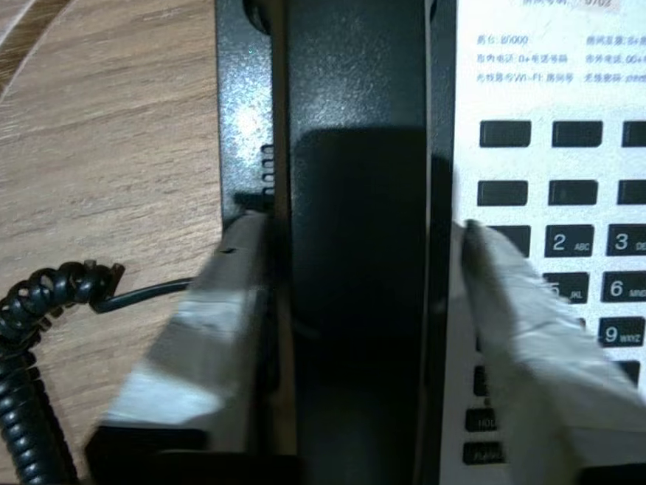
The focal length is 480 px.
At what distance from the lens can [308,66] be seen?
0.114m

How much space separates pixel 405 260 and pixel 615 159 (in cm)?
8.4

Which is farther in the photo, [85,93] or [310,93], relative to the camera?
[85,93]

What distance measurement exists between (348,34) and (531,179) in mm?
74

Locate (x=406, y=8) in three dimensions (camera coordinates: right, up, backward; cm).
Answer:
(2.0, 5.5, -11.4)

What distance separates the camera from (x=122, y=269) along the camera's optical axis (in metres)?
0.194

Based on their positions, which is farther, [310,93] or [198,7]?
[198,7]

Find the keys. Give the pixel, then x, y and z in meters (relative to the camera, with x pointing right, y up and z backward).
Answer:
[570,241], at (0.078, 0.000, -0.150)

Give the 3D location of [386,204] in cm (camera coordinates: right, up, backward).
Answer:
(1.5, 0.9, -11.6)

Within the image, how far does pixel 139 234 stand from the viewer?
0.639 ft

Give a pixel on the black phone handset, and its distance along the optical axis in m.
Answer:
[358,94], 0.115 m

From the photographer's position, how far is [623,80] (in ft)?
0.479

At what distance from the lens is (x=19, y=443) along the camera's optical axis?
0.575 feet

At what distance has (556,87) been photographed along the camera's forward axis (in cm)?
14.6

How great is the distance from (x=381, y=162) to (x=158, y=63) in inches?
4.87

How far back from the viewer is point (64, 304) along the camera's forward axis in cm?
18.4

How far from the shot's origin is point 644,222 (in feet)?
0.494

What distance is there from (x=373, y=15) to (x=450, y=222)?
0.210ft
